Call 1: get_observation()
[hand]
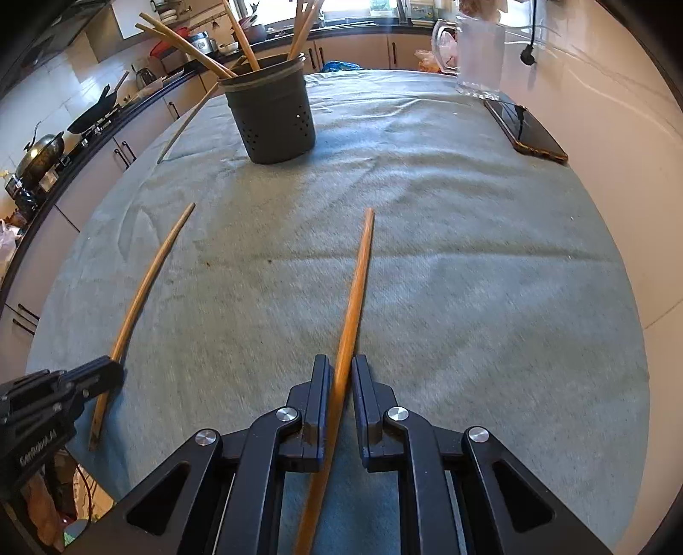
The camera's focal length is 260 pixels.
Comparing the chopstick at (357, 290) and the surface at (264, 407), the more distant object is the chopstick at (357, 290).
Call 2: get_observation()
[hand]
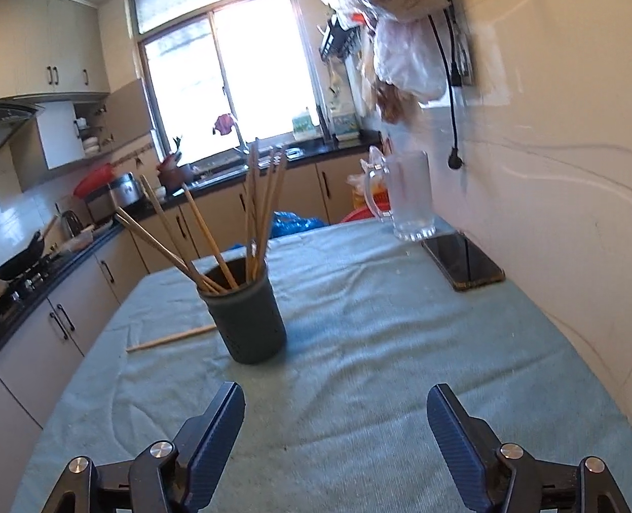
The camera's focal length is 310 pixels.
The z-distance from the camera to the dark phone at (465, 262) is 16.5 in.
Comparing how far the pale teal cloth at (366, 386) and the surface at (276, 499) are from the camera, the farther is the pale teal cloth at (366, 386).
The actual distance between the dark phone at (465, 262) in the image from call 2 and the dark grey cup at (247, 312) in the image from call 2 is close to 12.3 in.
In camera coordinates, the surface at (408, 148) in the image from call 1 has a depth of 8.5 in.
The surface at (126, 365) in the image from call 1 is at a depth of 5.6 in.
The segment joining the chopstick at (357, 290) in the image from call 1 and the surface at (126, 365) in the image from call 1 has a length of 7.0 in.
